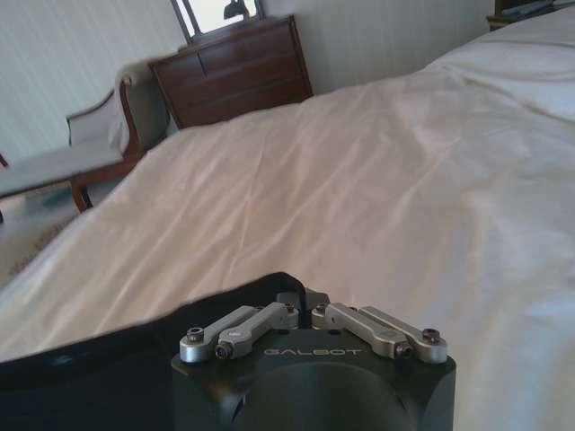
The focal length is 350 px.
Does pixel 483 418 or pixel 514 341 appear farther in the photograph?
pixel 514 341

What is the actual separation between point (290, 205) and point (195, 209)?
0.22m

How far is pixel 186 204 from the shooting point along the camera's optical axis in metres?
0.80

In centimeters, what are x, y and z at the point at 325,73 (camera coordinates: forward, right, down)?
(311.2, 37.6, -129.0)

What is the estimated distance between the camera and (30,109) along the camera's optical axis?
336.4 cm

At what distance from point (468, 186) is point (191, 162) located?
30.84 inches

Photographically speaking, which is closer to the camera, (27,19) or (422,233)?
(422,233)

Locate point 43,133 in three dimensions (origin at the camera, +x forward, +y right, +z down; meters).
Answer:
(3.485, -2.393, -0.851)

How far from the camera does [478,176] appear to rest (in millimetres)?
565

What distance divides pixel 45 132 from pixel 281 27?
2602mm

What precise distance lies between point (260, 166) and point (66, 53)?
10.513ft

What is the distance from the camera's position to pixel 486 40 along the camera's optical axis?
43.08 inches

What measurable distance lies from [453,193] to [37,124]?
13.269 ft

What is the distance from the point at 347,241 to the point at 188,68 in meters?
2.58

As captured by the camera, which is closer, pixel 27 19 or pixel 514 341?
pixel 514 341

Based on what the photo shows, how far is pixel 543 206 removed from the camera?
1.529ft

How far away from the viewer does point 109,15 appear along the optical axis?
292.4 centimetres

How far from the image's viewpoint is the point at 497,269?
0.41m

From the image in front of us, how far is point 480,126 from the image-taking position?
0.69m

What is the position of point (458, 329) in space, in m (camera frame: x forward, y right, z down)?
(0.363, 0.182, 0.115)

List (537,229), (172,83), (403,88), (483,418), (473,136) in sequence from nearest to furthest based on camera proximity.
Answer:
1. (483,418)
2. (537,229)
3. (473,136)
4. (403,88)
5. (172,83)

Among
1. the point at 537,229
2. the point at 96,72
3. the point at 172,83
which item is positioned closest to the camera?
the point at 537,229

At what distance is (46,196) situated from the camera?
3.56 meters
